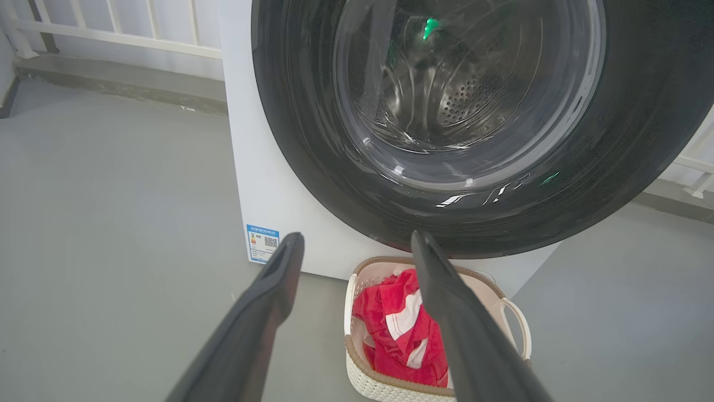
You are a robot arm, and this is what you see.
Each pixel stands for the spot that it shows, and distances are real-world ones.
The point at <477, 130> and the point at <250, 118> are 13.4 in apart.
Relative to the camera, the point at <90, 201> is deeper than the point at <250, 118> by 11.2 in.
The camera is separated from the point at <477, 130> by 16.0 in.
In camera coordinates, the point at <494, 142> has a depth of 15.9 in.
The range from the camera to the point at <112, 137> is 37.6 in.
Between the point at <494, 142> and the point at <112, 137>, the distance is 47.9 in.
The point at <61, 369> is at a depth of 16.2 in.
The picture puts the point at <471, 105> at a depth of 15.4 in.
